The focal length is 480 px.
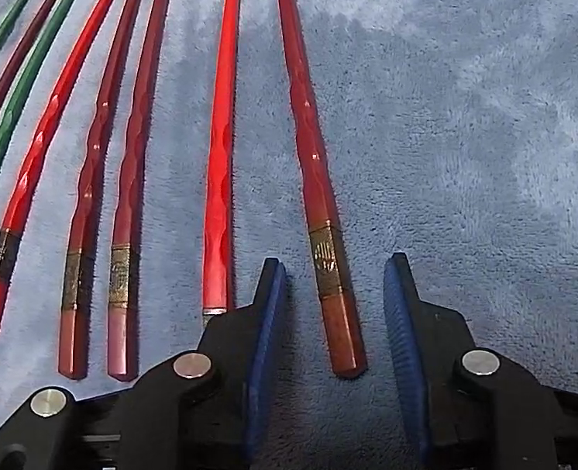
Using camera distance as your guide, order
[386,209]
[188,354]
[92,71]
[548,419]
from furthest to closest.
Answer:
[92,71]
[386,209]
[188,354]
[548,419]

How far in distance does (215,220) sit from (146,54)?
0.268ft

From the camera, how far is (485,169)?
123 mm

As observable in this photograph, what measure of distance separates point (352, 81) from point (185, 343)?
3.71 inches

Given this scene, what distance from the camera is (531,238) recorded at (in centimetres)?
11.2

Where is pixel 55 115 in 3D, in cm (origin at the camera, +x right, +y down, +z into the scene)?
(-9.7, -4.5, 17.6)

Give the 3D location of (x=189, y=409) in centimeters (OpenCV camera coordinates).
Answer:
(-1.7, 2.9, 7.6)

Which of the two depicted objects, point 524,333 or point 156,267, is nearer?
point 524,333

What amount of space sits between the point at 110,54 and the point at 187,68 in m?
0.038

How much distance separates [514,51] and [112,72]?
0.149 meters

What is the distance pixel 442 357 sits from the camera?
0.081 meters

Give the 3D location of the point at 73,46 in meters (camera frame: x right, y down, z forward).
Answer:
(-0.103, -0.083, 0.196)

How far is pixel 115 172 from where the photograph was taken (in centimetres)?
15.8

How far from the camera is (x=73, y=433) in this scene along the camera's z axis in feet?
0.226

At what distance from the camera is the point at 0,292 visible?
5.94 inches

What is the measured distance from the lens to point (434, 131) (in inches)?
5.20

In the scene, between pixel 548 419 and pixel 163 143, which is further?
pixel 163 143

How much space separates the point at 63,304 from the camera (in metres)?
0.138

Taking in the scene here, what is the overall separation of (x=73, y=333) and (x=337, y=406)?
7.9 centimetres

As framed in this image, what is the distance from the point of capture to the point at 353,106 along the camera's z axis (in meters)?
0.143

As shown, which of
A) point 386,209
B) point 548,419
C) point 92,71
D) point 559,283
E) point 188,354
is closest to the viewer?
point 548,419

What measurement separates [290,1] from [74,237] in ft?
0.380

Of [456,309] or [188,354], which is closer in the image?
[188,354]
